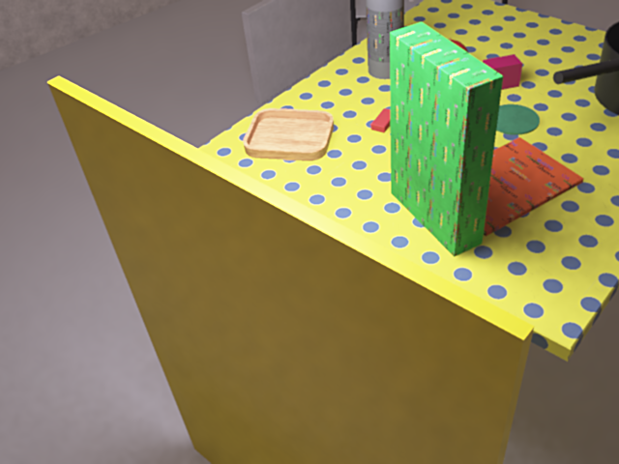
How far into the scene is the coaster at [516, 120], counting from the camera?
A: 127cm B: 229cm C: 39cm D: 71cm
A
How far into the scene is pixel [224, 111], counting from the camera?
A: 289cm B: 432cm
A
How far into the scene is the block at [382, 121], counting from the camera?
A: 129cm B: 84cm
A
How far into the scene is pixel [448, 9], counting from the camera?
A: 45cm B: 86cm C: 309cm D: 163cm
D
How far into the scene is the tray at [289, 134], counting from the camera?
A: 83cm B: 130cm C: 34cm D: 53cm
B
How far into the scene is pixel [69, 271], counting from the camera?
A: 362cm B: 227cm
B
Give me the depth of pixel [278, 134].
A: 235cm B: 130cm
B
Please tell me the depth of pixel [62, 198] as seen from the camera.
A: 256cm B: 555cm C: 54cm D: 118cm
A
